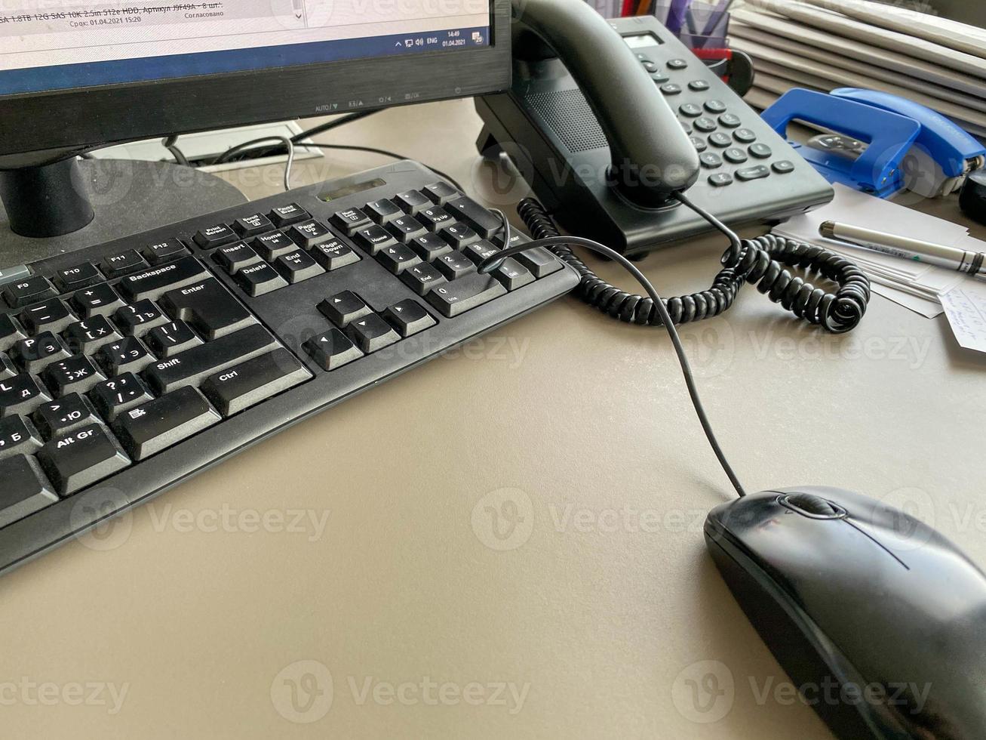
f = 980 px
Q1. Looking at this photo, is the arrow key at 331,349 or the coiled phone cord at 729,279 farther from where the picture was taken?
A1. the coiled phone cord

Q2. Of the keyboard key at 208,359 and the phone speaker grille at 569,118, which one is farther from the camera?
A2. the phone speaker grille

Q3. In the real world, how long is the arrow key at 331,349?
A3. 0.02 m

